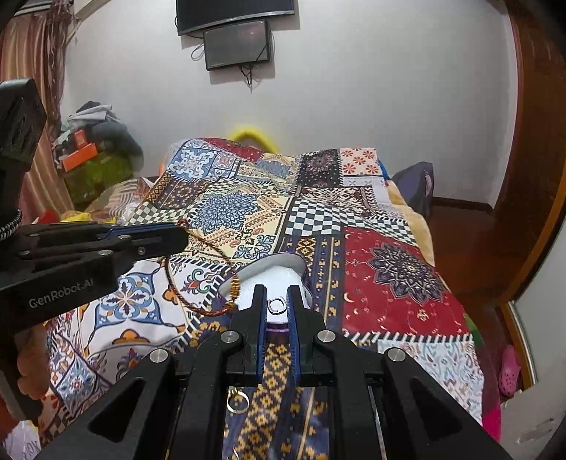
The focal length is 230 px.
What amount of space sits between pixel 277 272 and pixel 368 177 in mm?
527

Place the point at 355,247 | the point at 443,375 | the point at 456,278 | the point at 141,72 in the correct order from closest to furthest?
1. the point at 443,375
2. the point at 355,247
3. the point at 456,278
4. the point at 141,72

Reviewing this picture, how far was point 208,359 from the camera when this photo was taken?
0.206ft

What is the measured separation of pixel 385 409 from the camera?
1.97 inches

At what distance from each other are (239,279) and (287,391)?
12.9cm

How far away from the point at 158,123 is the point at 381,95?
153.9 centimetres

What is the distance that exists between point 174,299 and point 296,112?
1331 mm

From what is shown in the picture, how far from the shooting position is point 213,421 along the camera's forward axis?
4.1cm

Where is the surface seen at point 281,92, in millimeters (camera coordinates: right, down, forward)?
(2, -842, 1210)

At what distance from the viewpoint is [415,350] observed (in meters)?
0.17

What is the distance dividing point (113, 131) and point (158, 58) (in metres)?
0.62

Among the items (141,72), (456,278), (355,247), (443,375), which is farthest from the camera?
(141,72)

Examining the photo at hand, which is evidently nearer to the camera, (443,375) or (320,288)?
(443,375)

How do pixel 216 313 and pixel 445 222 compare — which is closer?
pixel 216 313

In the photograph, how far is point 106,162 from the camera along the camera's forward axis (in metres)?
1.25

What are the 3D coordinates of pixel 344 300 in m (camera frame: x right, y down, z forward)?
(0.066, 0.075, 0.231)

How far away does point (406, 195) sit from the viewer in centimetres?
122.2

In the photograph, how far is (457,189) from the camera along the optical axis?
1406mm

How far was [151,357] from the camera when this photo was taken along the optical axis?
59 millimetres

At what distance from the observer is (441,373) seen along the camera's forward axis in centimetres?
13.7

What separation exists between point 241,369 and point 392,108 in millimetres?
1547

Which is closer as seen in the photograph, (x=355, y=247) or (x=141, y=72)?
(x=355, y=247)

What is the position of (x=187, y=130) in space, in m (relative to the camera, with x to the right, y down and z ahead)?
(-0.665, -0.704, 1.395)
